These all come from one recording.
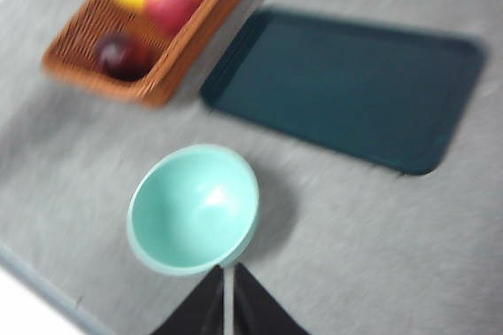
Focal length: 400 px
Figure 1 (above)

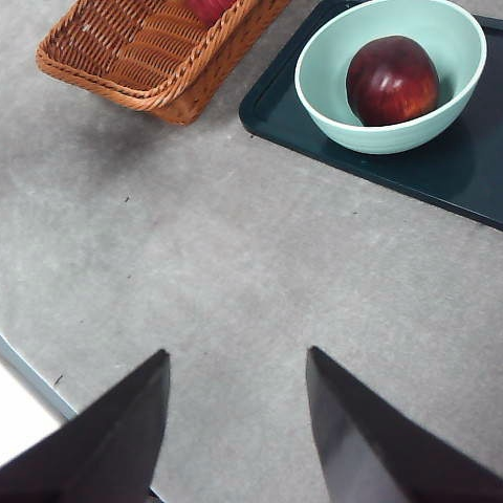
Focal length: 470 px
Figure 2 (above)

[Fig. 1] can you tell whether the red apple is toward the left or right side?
left
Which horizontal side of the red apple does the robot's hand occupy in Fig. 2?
left
